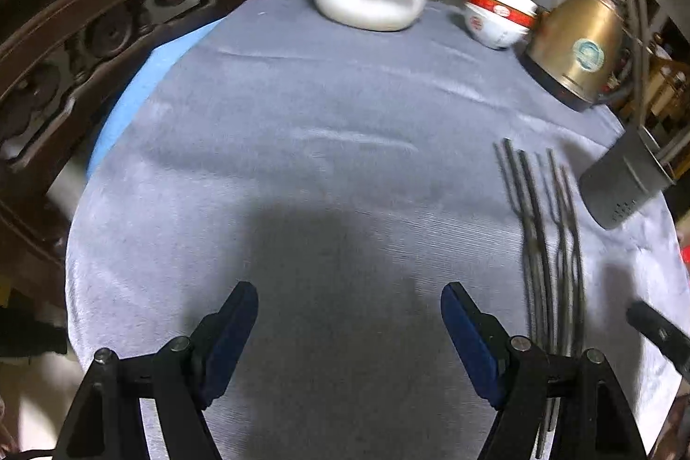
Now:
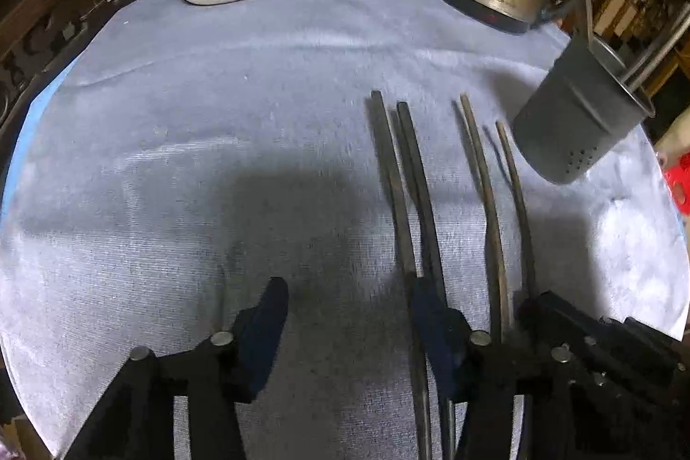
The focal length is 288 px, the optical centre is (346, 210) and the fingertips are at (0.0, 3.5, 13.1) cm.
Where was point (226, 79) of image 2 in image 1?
[378, 94]
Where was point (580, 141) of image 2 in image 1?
[624, 196]
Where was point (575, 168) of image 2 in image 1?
[619, 216]
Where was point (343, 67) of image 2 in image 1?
[474, 115]
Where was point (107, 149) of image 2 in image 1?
[259, 115]
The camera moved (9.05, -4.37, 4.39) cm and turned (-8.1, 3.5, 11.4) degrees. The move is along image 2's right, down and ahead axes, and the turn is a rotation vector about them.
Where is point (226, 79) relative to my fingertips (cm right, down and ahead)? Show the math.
Same point in image 1: (378, 94)
Lens distortion: too large to triangulate
Depth by eye ≈ 18.8 cm
Right of the camera ≈ -9.1 cm
Down from the camera ≈ -9.9 cm
From the fingertips = (right, down, depth) - fingertips = (-9.1, -9.9, 18.8) - (0.0, 3.5, 13.1) = (-9.1, -13.4, 5.7) cm
Between the fingers? no
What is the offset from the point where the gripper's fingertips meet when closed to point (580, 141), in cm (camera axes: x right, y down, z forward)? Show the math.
Same point in image 1: (624, 196)
Lens distortion: too large to triangulate
Depth by eye ≈ 13.8 cm
Right of the camera ≈ 15.4 cm
Down from the camera ≈ -4.5 cm
From the fingertips = (right, down, depth) - fingertips = (15.4, -4.5, 13.8) - (0.0, 3.5, 13.1) = (15.4, -8.0, 0.7) cm
Between the fingers? no
